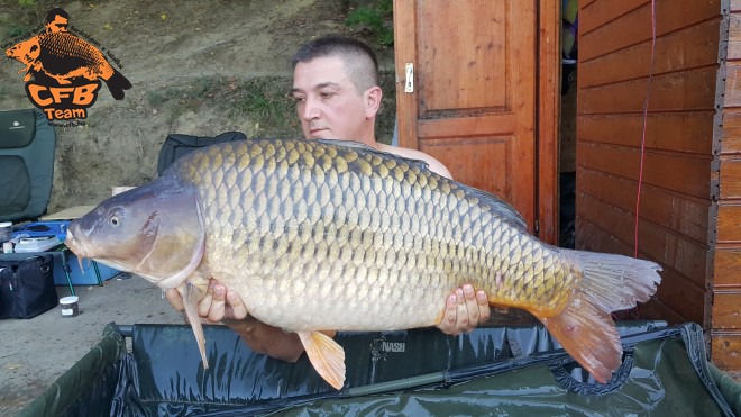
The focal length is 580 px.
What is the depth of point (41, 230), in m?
3.826
